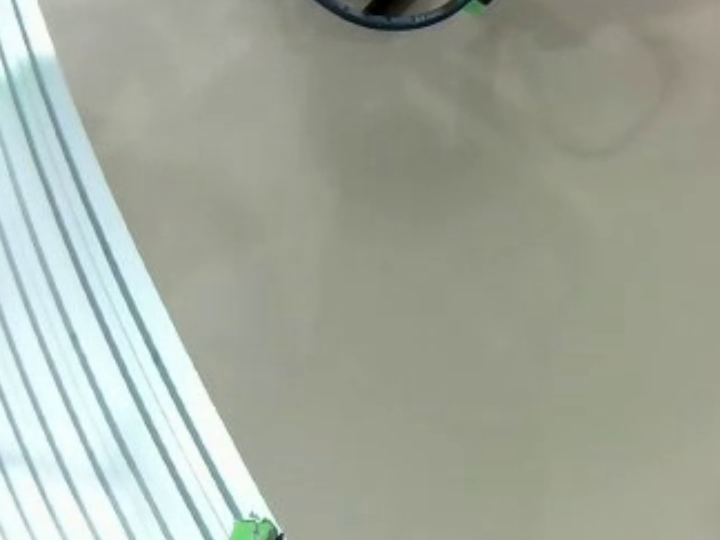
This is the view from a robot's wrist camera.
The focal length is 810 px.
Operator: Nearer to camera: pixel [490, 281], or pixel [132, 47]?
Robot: pixel [490, 281]
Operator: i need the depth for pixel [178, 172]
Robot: around 483 mm
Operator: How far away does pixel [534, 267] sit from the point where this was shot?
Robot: around 420 mm
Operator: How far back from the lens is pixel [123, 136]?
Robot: around 499 mm
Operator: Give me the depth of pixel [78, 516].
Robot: around 615 mm
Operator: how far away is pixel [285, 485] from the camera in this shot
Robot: around 429 mm
